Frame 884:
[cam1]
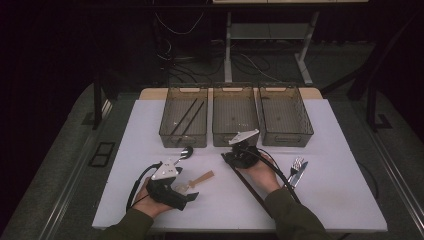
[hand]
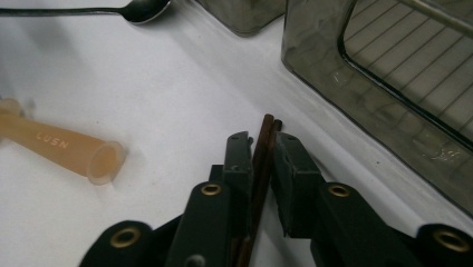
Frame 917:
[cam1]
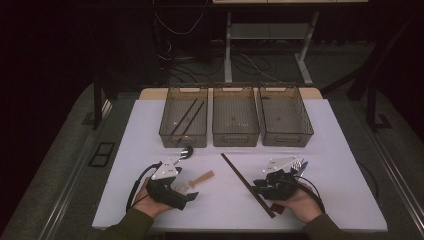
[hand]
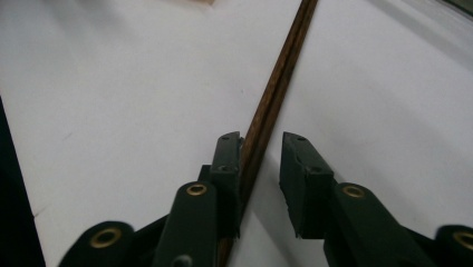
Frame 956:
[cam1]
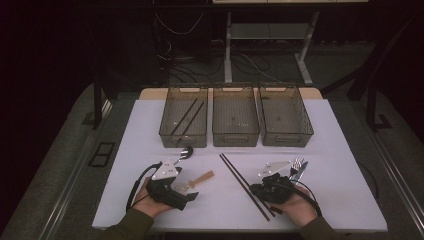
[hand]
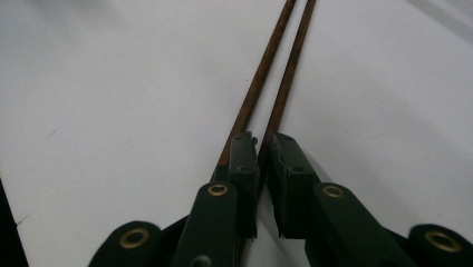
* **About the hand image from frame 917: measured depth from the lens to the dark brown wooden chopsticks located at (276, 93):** 0.139 m
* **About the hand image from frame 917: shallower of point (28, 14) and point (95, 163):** point (95, 163)
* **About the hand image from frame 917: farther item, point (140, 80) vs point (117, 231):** point (140, 80)
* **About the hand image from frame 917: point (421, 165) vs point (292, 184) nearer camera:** point (292, 184)
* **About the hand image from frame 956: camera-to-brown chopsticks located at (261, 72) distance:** 0.130 m
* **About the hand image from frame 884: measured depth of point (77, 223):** 0.110 m
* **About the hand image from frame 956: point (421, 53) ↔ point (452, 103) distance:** 0.030 m
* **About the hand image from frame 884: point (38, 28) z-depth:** 0.172 m
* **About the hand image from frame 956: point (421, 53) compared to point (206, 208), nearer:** point (206, 208)
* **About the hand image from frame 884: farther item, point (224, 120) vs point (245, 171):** point (224, 120)
